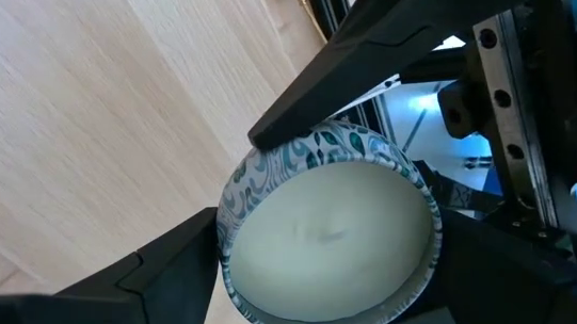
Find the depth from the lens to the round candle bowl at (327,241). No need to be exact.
96 mm
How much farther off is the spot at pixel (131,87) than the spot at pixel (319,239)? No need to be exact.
66 mm
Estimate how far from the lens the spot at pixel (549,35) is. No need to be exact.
105 mm
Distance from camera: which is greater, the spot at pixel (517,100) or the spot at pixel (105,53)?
The spot at pixel (105,53)
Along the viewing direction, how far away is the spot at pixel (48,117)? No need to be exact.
137 mm
